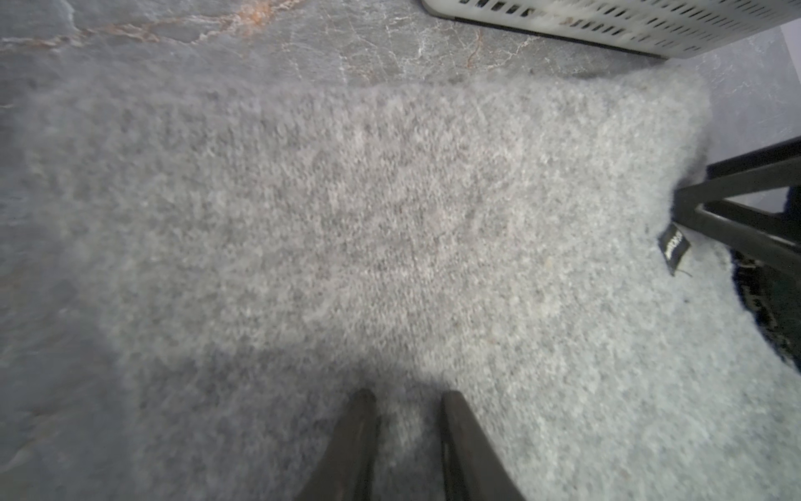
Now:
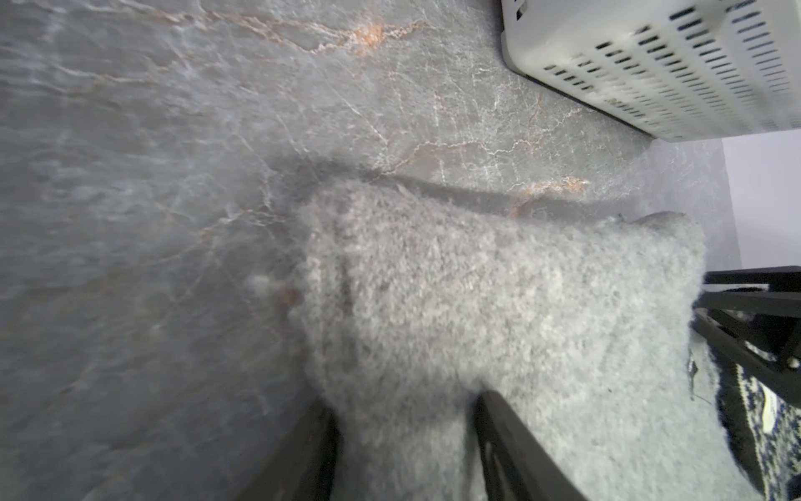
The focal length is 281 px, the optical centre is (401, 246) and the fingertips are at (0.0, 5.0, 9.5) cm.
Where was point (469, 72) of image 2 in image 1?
[381, 25]
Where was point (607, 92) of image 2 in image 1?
[555, 10]
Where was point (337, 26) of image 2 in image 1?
[218, 13]
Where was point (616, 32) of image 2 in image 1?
out of view
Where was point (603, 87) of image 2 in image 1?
[546, 6]
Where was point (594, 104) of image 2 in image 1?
[551, 32]
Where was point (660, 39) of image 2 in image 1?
out of view
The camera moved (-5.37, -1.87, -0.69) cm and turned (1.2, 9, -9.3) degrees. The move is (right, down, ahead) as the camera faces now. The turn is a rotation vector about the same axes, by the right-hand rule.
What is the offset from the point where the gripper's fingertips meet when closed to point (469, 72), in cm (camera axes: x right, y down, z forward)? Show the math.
Same point in image 1: (381, 25)
Lens distortion: small
Without the rotation = (381, 25) rotated by (-1.2, -9, 9.3) degrees = (373, 28)
Parallax in x = 373 - 469 = -96 px
Pixels from centre = 373 - 401 = -28 px
Depth = (focal length · move right - pixels from centre · move ahead) / parallax = (281 · (-5.37) - (-28) · (-0.69)) / (-96) = (-1508.97 - 19.32) / (-96) = -1528.29 / (-96) = 15.9 cm
Right of the camera ≈ 3.8 cm
Down from the camera ≈ -9.2 cm
Offset = (right, down, depth) - fingertips = (3.8, -9.2, 15.9) - (0.0, 5.0, 9.5) = (3.8, -14.2, 6.4) cm
Is that point where the fingertips would close? no
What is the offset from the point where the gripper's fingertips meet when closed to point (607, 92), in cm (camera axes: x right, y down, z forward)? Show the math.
Same point in image 1: (555, 10)
Lens distortion: small
Without the rotation = (555, 10) rotated by (-1.2, -9, 9.3) degrees = (531, 59)
Parallax in x = 531 - 607 = -76 px
Pixels from centre = 531 - 401 = 130 px
Depth = (focal length · move right - pixels from centre · move ahead) / parallax = (281 · (-5.37) - 130 · (-0.69)) / (-76) = (-1508.97 - (-89.7)) / (-76) = -1419.27 / (-76) = 18.7 cm
Right of the camera ≈ 13.7 cm
Down from the camera ≈ -9.7 cm
Offset = (right, down, depth) - fingertips = (13.7, -9.7, 18.7) - (0.0, 5.0, 9.5) = (13.7, -14.7, 9.2) cm
Is that point where the fingertips would close? no
